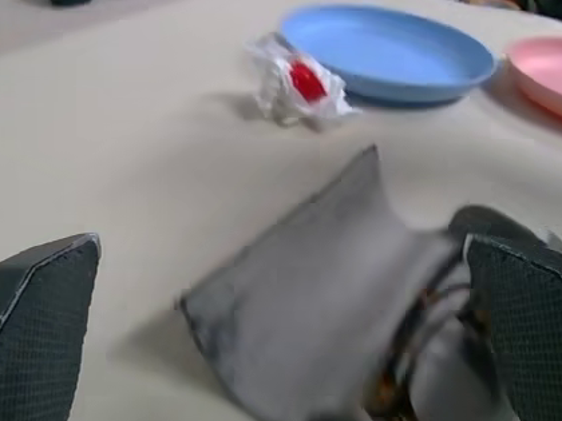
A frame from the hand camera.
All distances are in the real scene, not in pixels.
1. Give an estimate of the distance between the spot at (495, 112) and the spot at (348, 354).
Roughly 30.6 cm.
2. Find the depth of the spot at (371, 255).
Roughly 27.4 cm.
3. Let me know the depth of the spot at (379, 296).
Roughly 24.9 cm.
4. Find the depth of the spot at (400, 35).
Roughly 55.9 cm.
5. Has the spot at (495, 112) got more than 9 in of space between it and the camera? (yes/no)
Yes.
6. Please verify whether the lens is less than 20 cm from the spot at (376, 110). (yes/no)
No.
